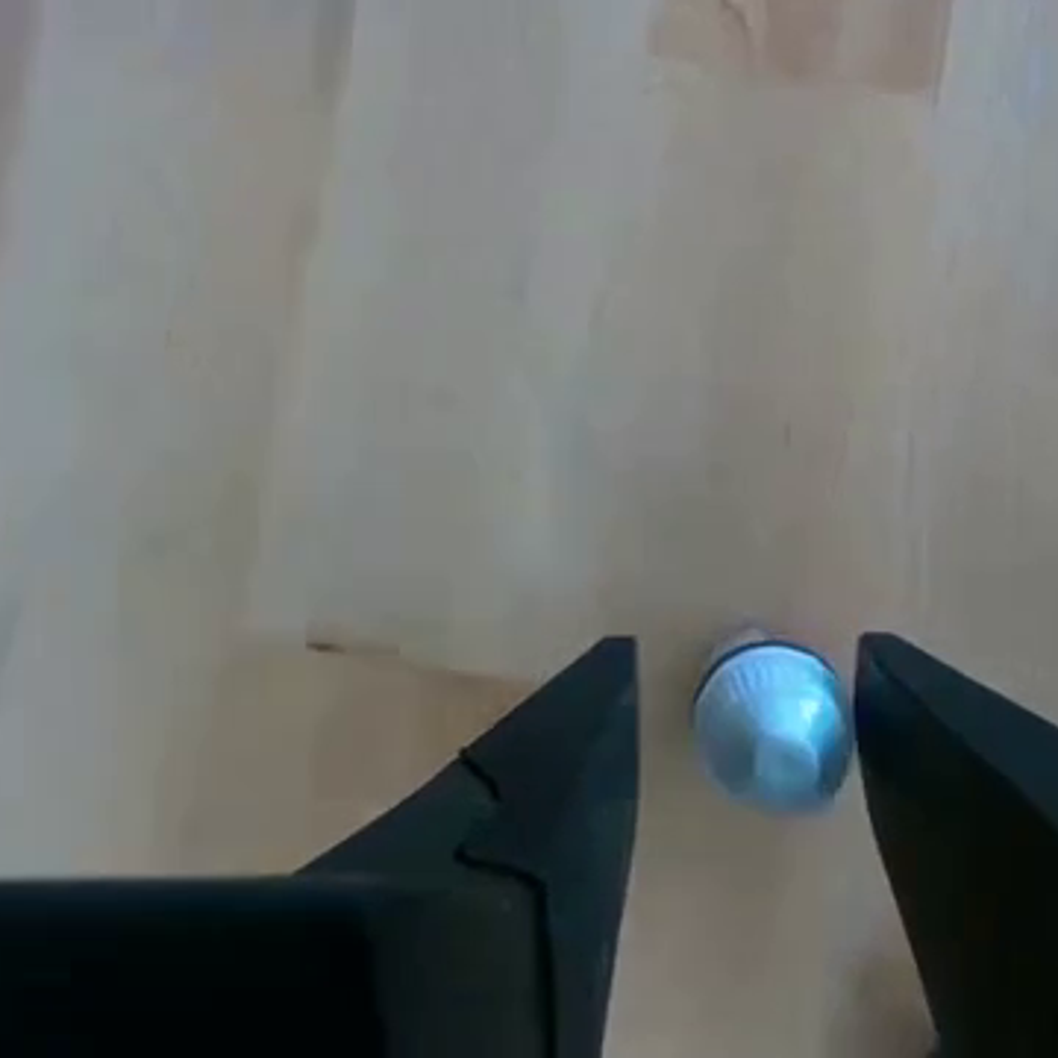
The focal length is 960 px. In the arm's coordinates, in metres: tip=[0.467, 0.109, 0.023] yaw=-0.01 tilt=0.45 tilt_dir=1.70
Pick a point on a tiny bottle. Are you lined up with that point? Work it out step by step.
Tiny bottle: at (774, 718)
Where the gripper would land: (765, 687)
Offset right in the picture ≈ 0.001 m
Offset up in the picture ≈ -0.003 m
Picture right, in the arm's axes = (cos(yaw), sin(yaw)) = (cos(-0.01), sin(-0.01)) = (1.000, -0.010)
Picture up, in the arm's axes = (-sin(yaw), cos(yaw)) = (0.010, 1.000)
Move = offset right × picture right + offset up × picture up = 0.001 × (1.000, -0.010) + (-0.003) × (0.010, 1.000) = (0.001, -0.003) m
Target = tip + move = (0.467, 0.109) + (0.001, -0.003) = (0.468, 0.106) m
Distance to move = √(0.001² + (-0.003)²) = 0.003 m
Lined up (within 0.02 m)? 0.003 < 0.02, so yes
